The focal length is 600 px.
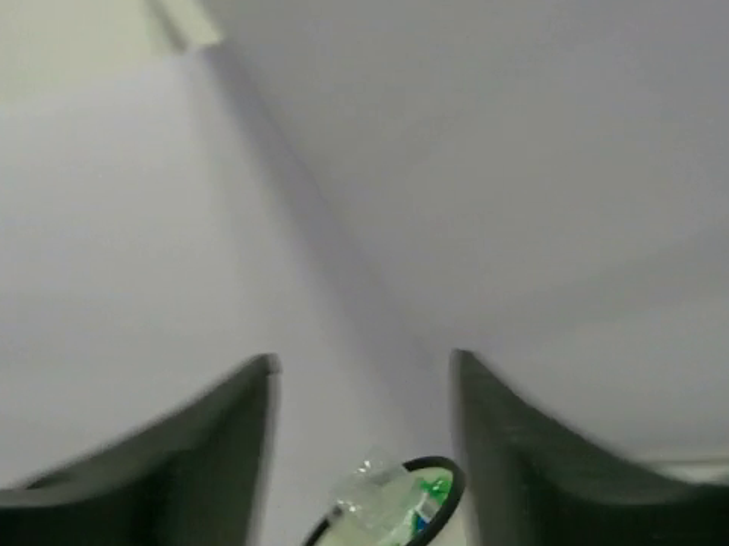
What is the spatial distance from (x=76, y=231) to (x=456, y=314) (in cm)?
59.6

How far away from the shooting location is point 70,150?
866 mm

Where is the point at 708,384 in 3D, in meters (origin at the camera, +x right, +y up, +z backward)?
(0.442, -0.143, -0.747)

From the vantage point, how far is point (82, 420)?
30.69 inches

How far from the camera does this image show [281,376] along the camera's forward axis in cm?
94.0

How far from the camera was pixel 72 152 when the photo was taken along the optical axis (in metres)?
0.866

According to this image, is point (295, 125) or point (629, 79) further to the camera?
point (295, 125)

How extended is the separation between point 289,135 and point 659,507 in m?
1.097

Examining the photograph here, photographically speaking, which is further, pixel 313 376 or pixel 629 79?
pixel 313 376

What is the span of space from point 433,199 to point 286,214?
0.837 ft

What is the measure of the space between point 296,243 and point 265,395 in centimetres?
89.2

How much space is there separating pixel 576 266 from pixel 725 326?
0.640 ft

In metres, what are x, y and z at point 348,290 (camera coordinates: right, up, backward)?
(-0.027, -0.031, -1.045)

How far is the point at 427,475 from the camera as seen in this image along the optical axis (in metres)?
0.655

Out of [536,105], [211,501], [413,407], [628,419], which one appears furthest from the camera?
[413,407]

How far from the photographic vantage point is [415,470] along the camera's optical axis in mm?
674

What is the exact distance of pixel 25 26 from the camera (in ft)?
3.130

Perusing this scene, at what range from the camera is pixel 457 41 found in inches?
30.65

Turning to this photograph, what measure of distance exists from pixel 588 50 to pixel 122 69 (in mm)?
737

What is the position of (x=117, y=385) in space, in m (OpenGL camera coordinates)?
(-0.333, -0.153, -0.814)

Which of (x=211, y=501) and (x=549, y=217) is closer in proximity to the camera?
(x=211, y=501)

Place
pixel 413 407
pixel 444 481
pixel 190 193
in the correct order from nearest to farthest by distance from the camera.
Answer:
pixel 444 481
pixel 190 193
pixel 413 407

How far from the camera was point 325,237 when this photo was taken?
1.050 metres
